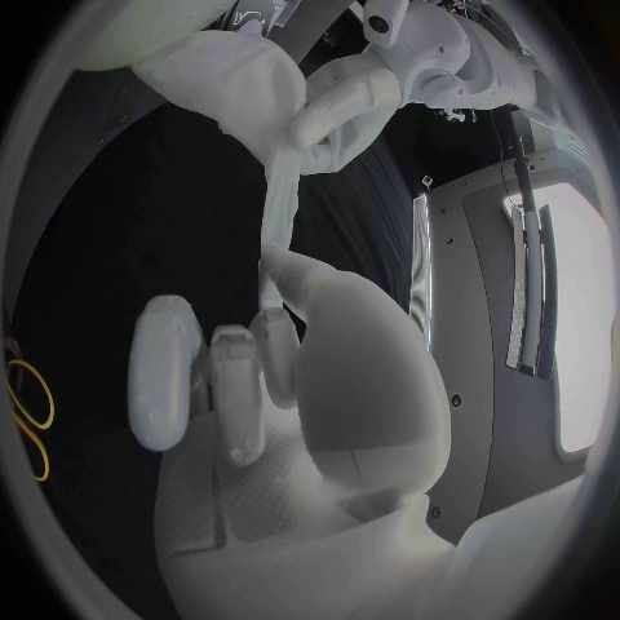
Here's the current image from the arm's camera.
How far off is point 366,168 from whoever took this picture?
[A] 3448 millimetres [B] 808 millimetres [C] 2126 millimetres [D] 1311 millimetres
D

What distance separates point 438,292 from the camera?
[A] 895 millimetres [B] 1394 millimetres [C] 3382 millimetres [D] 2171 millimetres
B

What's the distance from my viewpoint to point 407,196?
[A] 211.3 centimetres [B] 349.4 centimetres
A

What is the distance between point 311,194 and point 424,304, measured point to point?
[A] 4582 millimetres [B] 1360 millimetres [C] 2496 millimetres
B

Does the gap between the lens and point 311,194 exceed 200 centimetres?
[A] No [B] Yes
A

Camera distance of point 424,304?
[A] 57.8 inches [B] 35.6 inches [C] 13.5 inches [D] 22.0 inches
A

